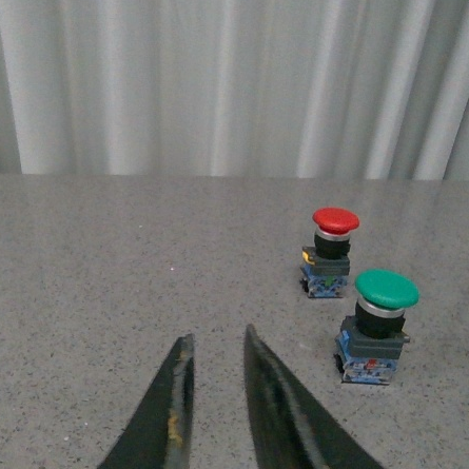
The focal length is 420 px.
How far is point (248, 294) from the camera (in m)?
0.390
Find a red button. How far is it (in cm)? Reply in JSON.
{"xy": [335, 220], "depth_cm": 35.2}
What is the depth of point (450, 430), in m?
0.263
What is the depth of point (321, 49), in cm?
59.0
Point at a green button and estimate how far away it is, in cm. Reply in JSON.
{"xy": [387, 289], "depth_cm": 26.7}
